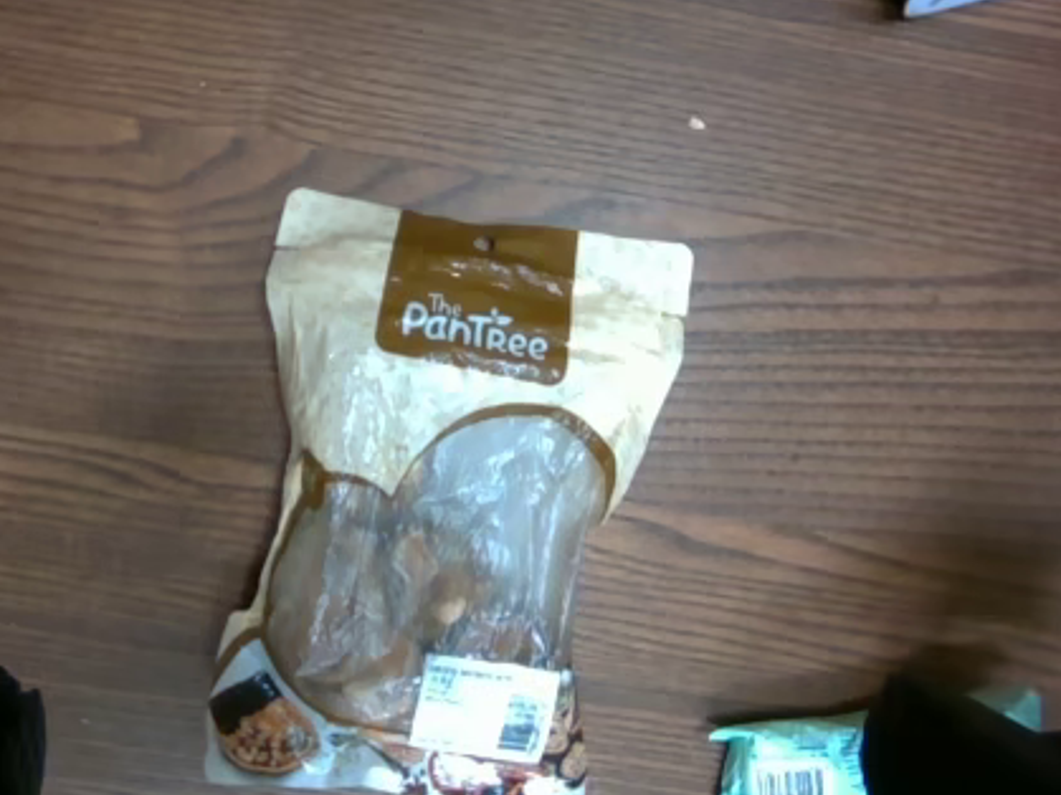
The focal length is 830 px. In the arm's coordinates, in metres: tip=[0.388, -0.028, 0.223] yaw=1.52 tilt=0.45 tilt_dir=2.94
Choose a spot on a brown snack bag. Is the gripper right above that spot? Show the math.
Brown snack bag: pixel (482, 338)
Where the gripper would land: (387, 515)
Gap right in the image ≈ 0.034 m
Gap up in the image ≈ 0.064 m
Image right, in the arm's axes = (cos(yaw), sin(yaw)) = (cos(1.52), sin(1.52)) = (0.051, 0.999)
Image up, in the arm's axes = (-sin(yaw), cos(yaw)) = (-0.999, 0.051)
Move = gap right × image right + gap up × image up = 0.034 × (0.051, 0.999) + 0.064 × (-0.999, 0.051) = (-0.062, 0.037) m
Target = tip + move = (0.388, -0.028) + (-0.062, 0.037) = (0.326, 0.009) m
Length of the move = √((-0.062)² + 0.037²) = 0.072 m
Lined up (within 0.02 m)? 0.072 ≥ 0.02, so no
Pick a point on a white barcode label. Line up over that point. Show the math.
White barcode label: pixel (487, 702)
Where the gripper would land: (387, 515)
Gap right in the image ≈ 0.036 m
Gap up in the image ≈ -0.067 m
Image right, in the arm's axes = (cos(yaw), sin(yaw)) = (cos(1.52), sin(1.52)) = (0.051, 0.999)
Image up, in the arm's axes = (-sin(yaw), cos(yaw)) = (-0.999, 0.051)
Move = gap right × image right + gap up × image up = 0.036 × (0.051, 0.999) + (-0.067) × (-0.999, 0.051) = (0.069, 0.033) m
Target = tip + move = (0.388, -0.028) + (0.069, 0.033) = (0.457, 0.005) m
Length of the move = √(0.069² + 0.033²) = 0.076 m
Lined up already (within 0.02 m)? 0.076 ≥ 0.02, so no
